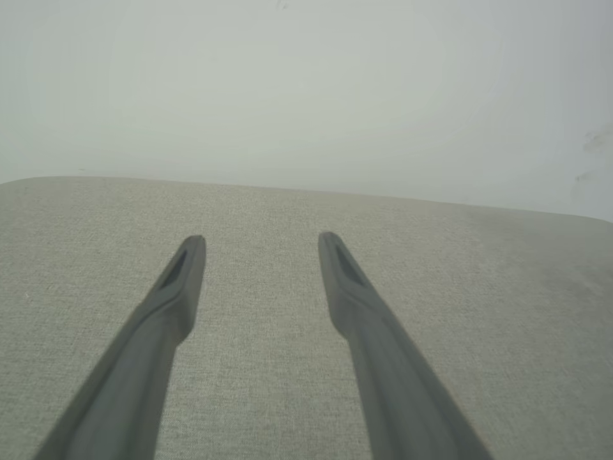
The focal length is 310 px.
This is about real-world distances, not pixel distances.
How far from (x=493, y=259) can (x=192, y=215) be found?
362 millimetres

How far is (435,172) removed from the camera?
2.338 ft

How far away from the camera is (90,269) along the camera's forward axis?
0.882 feet

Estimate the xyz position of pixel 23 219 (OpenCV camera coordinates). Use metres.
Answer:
(-0.321, -0.011, 0.321)

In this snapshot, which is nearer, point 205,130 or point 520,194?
point 205,130

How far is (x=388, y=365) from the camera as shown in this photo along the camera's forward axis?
0.066m

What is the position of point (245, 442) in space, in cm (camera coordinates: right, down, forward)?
(-3.6, 12.7, 18.6)

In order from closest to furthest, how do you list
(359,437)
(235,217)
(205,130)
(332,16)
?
(359,437) < (235,217) < (332,16) < (205,130)

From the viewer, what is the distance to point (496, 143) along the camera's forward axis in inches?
27.27

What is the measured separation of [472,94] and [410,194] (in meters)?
0.230

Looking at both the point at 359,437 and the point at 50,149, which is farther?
the point at 50,149

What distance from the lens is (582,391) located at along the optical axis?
25.6 centimetres

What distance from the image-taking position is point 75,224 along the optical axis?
323 mm

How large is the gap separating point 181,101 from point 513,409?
62.3 cm

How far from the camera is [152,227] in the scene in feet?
1.110

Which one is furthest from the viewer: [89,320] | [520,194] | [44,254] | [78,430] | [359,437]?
[520,194]

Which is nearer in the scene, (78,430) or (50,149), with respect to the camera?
(78,430)

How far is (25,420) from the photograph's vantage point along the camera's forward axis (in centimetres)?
16.6

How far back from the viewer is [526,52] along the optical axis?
0.597m

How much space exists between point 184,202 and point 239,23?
0.334 metres

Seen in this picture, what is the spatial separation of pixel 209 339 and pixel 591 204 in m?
0.985

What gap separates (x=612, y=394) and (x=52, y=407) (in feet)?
1.331

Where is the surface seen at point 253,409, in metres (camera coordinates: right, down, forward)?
(-0.034, 0.115, 0.201)
